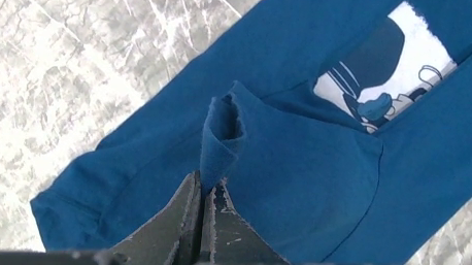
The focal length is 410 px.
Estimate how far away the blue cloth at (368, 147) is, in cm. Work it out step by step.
True size ≈ 23.6 cm
Edge pixels: (251, 10), (437, 228)
Apparent size = sqrt((437 - 251)^2 + (228 - 10)^2) = 287 px
Depth = focal length * true size / apparent size = 410 * 23.6 / 287 = 33.7 cm
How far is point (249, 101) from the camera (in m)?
0.300
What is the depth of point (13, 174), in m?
0.313
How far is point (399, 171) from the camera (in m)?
0.326
